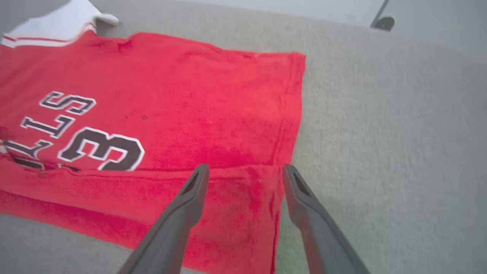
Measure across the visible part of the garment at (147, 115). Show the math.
True size: about 24.6 cm
Endpoints: (116, 242), (168, 35)
Size in the image = sqrt((168 - 116)^2 + (242 - 35)^2) = 213 px
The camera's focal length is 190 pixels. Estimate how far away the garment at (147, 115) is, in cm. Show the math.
Distance from the camera = focal length * true size / size in the image = 190 * 24.6 / 213 = 21.9 cm
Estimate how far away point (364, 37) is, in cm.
26.9
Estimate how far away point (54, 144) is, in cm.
19.2
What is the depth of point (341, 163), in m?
0.18
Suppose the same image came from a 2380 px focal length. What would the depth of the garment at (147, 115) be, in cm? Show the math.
Distance from the camera = focal length * true size / size in the image = 2380 * 24.6 / 213 = 274.9 cm
